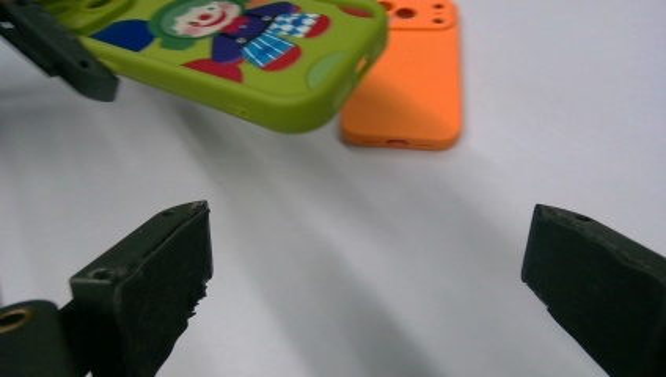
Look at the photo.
**Is the spot at [71, 98] at a shallower depth than the spot at [396, 234]?**
no

**Which is more close to camera, the spot at [509, 332] or the spot at [230, 161]?**
the spot at [509, 332]

**how far away is the spot at [179, 153] from the camera in this shot
I need it in metres.**
approximately 0.234 m

**How far is the spot at [412, 192] from me, looking through this camera, in metres?**
approximately 0.195 m

